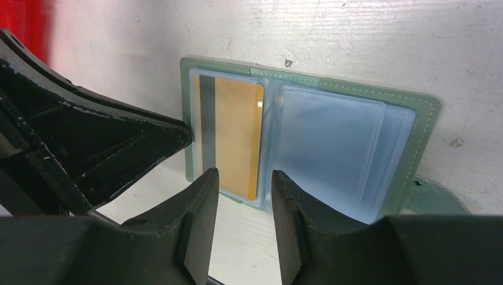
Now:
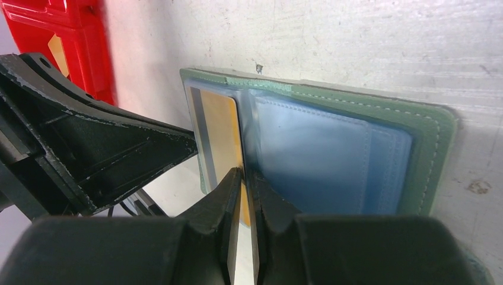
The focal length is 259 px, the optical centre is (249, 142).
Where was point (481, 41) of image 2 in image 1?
[467, 55]
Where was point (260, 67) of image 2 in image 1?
[290, 62]
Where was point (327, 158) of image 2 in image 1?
[353, 133]
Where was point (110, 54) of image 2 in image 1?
[48, 37]
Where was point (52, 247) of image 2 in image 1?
on the gripper
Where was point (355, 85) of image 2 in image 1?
[379, 79]
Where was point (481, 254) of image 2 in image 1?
[454, 185]
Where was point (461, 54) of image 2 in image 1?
[455, 62]
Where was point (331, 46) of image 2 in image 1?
[364, 50]
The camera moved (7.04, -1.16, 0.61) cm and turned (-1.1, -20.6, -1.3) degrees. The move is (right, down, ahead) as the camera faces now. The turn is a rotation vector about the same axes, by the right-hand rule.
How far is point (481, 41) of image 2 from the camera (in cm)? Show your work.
Same point in image 1: (467, 55)
Lens distortion: small
Without the rotation = (467, 55) rotated by (1.1, 20.6, 1.3) degrees = (718, 7)
Shift in x = 718 - 481 = 237 px
Pixels from centre = 718 - 249 = 469 px
Depth = (focal length * move right - pixels from centre * move ahead) / shift = (259 * 7.04 - 469 * 0.61) / 237 = (1823.36 - 286.09) / 237 = 1537.27 / 237 = 6.5 cm
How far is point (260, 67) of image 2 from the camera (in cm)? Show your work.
Same point in image 1: (290, 62)
Lens distortion: small
Without the rotation = (290, 62) rotated by (1.1, 20.6, 1.3) degrees = (399, 47)
Shift in x = 399 - 260 = 139 px
Pixels from centre = 399 - 249 = 150 px
Depth = (focal length * move right - pixels from centre * move ahead) / shift = (259 * 7.04 - 150 * 0.61) / 139 = (1823.36 - 91.5) / 139 = 1731.86 / 139 = 12.5 cm
